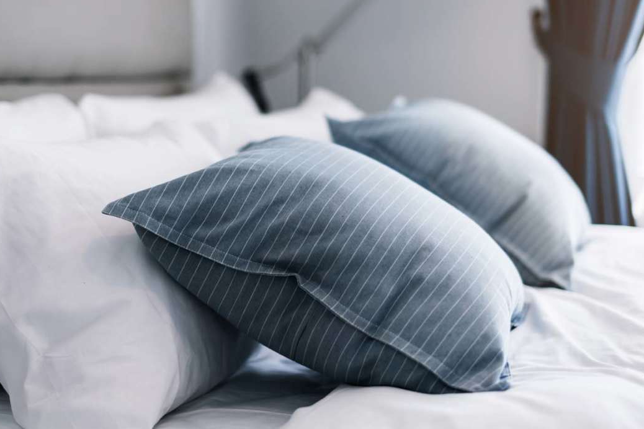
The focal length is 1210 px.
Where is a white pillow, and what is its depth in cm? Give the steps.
Position in the image: (165, 106)
Endpoints: (85, 118), (251, 97)
Apparent size = sqrt((251 - 85)^2 + (118 - 97)^2) = 167 px
True size: about 30.4 cm
Distance from the camera = focal length * true size / apparent size = 1210 * 30.4 / 167 = 220.3 cm
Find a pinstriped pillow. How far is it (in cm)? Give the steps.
Position in the image: (339, 263)
Endpoints: (126, 197), (506, 330)
Apparent size = sqrt((506 - 126)^2 + (330 - 197)^2) = 403 px
True size: about 48.0 cm
Distance from the camera = focal length * true size / apparent size = 1210 * 48.0 / 403 = 144.1 cm
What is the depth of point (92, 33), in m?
2.246
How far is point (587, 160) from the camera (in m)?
2.755
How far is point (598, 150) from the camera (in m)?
2.728
